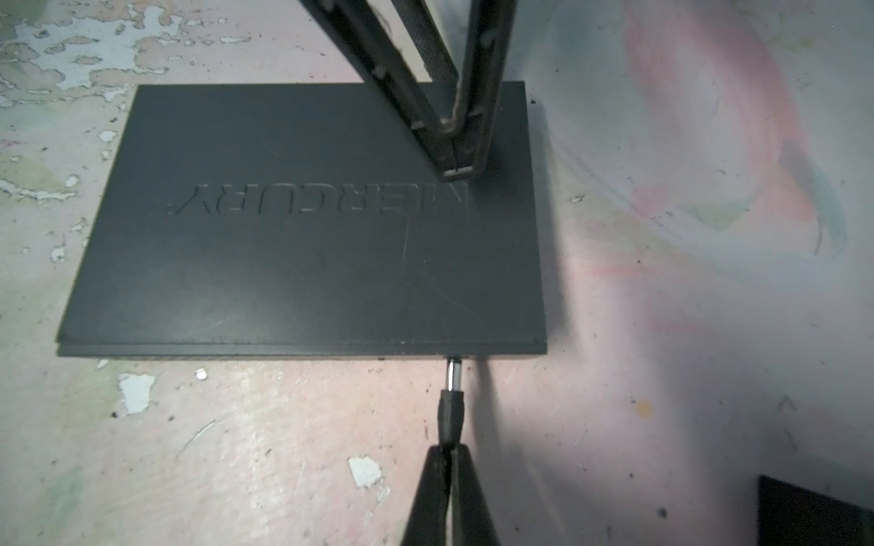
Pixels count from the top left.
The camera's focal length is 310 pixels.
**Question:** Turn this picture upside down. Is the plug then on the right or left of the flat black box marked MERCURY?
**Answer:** left

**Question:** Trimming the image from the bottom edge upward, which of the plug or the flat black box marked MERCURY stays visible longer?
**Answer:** the flat black box marked MERCURY

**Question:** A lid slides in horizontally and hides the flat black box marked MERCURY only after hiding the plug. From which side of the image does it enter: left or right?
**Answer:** right

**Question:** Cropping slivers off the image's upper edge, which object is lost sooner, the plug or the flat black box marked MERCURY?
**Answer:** the flat black box marked MERCURY

